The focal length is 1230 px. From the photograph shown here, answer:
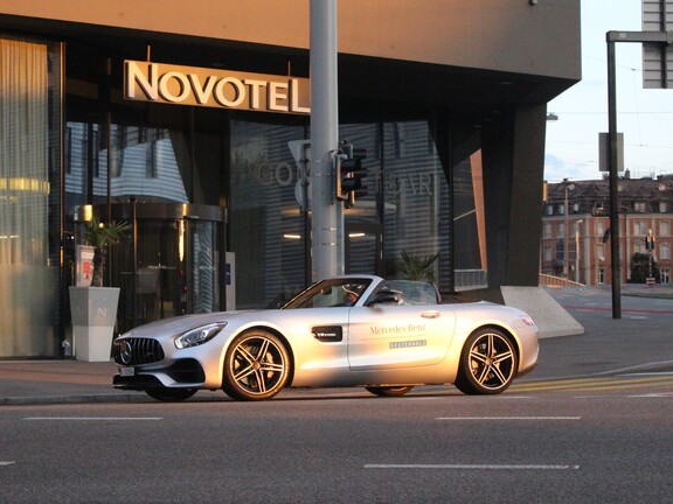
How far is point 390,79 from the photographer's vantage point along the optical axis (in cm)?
2637

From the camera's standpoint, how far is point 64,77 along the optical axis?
924 inches

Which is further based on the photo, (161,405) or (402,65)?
(402,65)

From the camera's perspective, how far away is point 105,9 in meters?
21.7

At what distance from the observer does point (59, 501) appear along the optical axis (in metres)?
6.60

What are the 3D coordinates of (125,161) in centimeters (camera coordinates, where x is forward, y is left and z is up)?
(2512, 430, 184)

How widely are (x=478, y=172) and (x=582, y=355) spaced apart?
8789mm

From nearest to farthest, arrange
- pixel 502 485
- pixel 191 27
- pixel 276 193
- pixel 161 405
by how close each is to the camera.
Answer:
pixel 502 485, pixel 161 405, pixel 191 27, pixel 276 193

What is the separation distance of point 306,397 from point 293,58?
38.2 ft

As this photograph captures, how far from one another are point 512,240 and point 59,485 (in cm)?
2284

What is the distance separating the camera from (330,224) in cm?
1809

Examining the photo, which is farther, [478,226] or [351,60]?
[478,226]

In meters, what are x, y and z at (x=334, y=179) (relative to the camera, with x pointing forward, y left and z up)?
(17.94, 0.03, 1.06)

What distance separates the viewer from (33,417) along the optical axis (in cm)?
1132

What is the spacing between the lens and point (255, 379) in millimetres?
13050

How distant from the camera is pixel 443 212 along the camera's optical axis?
29.7 m

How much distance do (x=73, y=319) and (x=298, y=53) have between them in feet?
22.1

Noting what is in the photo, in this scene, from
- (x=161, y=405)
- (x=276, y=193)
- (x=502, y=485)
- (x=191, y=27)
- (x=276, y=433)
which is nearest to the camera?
(x=502, y=485)

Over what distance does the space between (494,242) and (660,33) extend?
6.51 metres

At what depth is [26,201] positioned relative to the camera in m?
23.0

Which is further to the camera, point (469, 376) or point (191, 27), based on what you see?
point (191, 27)

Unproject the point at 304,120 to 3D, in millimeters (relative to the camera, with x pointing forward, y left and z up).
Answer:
(28371, 739, 3022)

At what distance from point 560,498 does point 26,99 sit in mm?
18444
